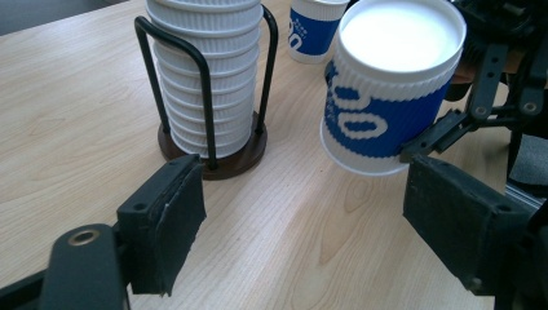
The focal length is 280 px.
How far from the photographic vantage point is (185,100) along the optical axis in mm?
211

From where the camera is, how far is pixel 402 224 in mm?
256

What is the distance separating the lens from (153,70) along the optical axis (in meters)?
0.222

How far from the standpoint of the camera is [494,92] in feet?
0.512

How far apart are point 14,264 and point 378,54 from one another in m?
0.265

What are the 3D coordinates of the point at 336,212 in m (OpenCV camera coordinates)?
(0.056, 0.052, 0.255)

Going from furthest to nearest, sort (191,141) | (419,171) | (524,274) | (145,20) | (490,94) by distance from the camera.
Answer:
(191,141) > (145,20) > (490,94) > (419,171) > (524,274)

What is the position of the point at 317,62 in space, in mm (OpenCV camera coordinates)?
(63, -137, 415)

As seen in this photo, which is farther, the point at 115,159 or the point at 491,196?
the point at 115,159

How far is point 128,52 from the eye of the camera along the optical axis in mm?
368

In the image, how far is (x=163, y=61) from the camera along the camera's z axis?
0.195 meters

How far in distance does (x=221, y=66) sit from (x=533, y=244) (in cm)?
17.8

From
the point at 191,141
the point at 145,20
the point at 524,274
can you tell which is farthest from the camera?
the point at 191,141

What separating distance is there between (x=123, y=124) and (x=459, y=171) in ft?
0.968

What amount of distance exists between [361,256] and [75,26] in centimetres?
46.8

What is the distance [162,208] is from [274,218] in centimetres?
18.0

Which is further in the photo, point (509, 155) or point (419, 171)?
point (509, 155)

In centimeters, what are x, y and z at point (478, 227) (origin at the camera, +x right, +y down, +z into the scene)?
(4.9, 1.8, 6.7)

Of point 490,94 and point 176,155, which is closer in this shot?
point 490,94

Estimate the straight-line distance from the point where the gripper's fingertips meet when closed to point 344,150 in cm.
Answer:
7.4

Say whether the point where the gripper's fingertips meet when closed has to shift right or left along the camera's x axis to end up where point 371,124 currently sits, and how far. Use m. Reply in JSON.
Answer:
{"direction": "right", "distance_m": 0.043}

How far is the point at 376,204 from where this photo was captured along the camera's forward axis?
26.6 cm

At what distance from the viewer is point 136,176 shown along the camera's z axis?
0.250m

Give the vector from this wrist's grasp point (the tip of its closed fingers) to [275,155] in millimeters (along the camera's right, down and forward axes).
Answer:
(-8, -7, 176)

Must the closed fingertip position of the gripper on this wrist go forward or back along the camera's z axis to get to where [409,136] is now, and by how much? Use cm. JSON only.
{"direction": "forward", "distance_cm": 4.3}

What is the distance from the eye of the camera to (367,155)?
172 millimetres

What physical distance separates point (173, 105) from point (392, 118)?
0.163m
